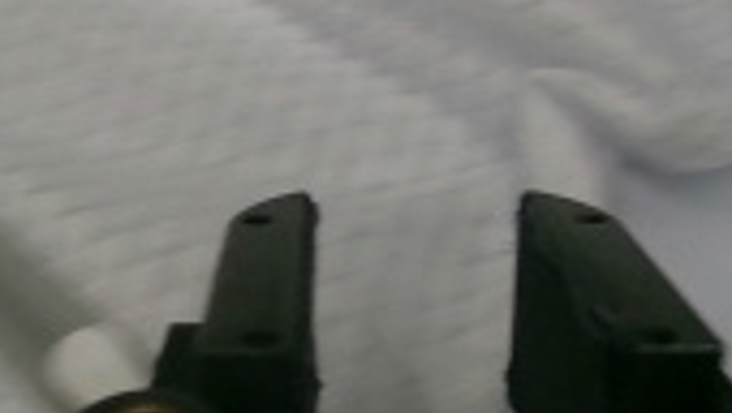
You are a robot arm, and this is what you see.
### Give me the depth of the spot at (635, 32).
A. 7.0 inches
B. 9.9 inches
A

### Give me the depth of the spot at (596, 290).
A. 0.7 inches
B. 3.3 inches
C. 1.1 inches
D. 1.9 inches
B

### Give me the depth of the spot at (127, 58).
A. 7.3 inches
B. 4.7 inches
A

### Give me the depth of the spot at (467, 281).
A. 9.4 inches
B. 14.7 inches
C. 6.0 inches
C

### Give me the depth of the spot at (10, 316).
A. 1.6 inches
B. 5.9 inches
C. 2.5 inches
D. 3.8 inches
B

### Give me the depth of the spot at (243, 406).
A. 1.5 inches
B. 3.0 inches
B

